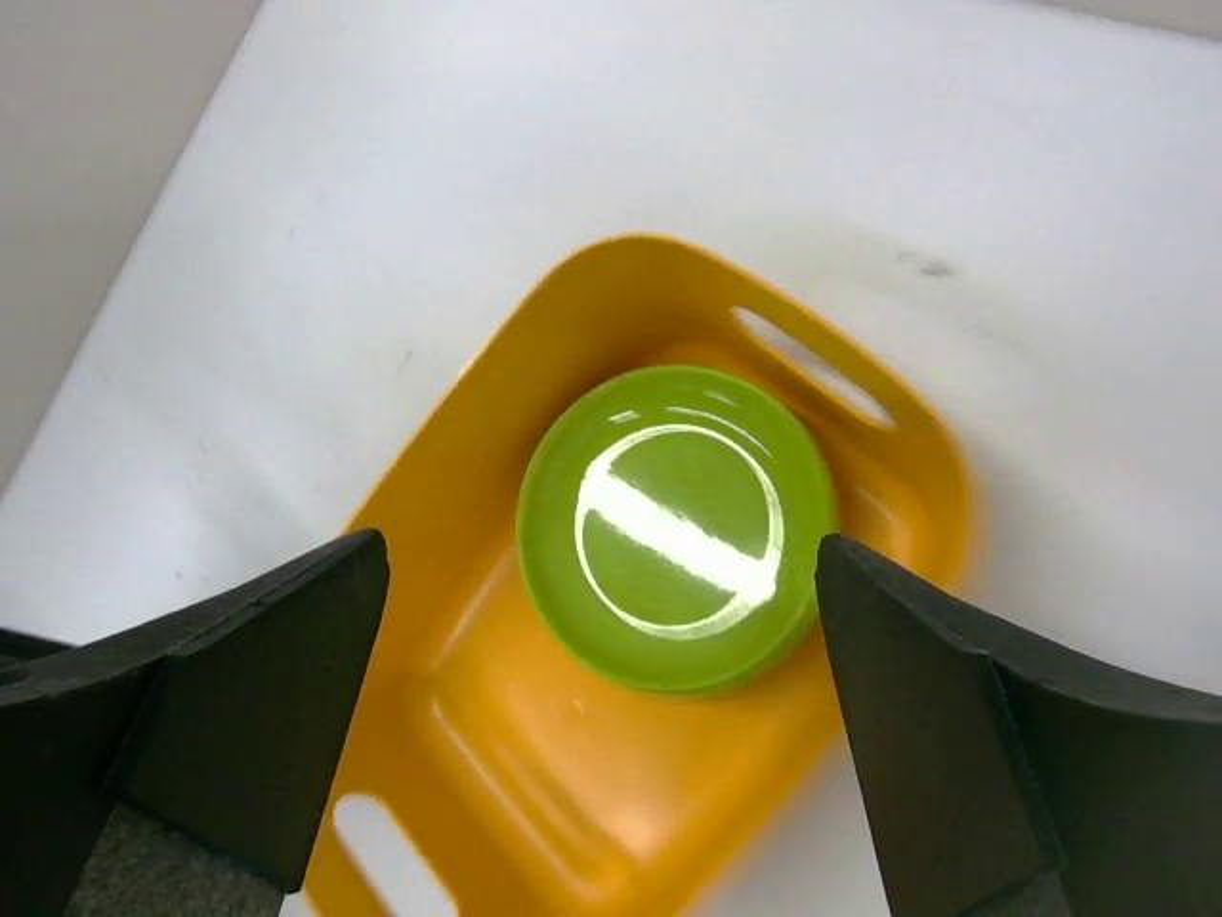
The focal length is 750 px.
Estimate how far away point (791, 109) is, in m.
0.428
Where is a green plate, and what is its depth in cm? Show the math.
Location: (676, 507)
Endpoints: (641, 686), (708, 368)
Apparent size = √((708 − 641)² + (686 − 368)²) = 325 px
Real size ≈ 14.9 cm
Depth = focal length × real size / apparent size = 750 × 14.9 / 325 = 34.4 cm
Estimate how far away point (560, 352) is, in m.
0.355
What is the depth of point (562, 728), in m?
0.405
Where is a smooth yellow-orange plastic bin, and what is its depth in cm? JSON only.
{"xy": [562, 791], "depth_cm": 39.9}
